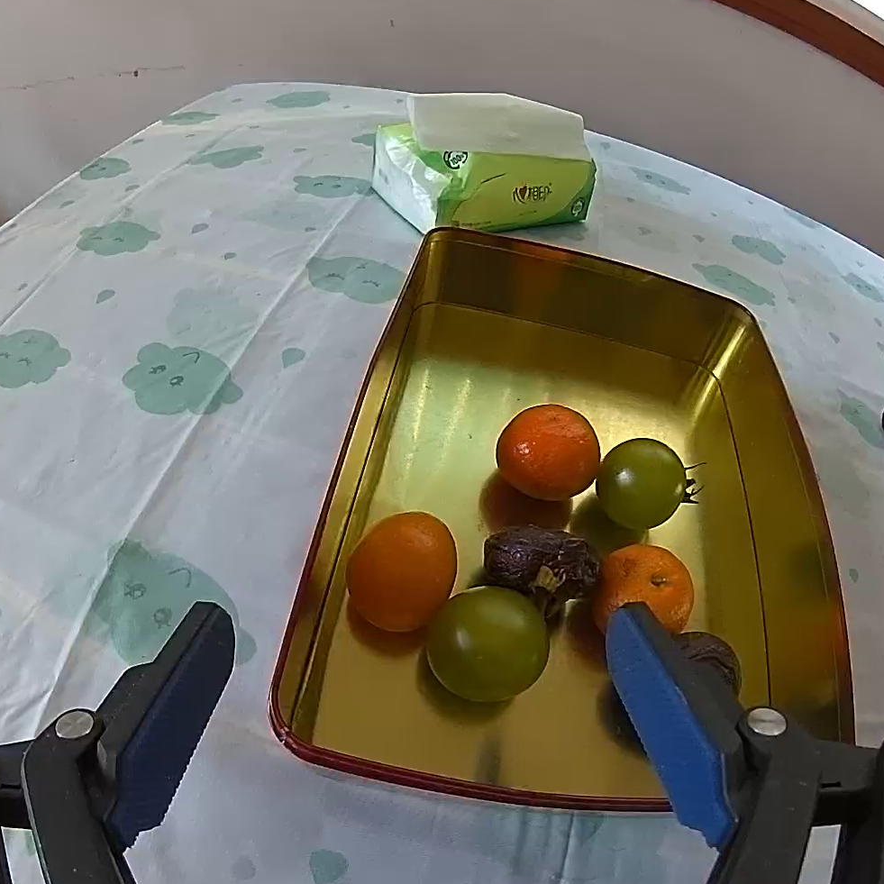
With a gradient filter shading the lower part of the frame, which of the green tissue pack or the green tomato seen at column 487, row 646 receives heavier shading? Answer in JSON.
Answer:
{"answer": "the green tomato"}
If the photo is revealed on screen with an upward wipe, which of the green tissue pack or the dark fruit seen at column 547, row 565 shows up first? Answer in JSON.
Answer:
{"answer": "the dark fruit"}
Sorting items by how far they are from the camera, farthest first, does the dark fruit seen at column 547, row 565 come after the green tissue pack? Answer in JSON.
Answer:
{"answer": "yes"}
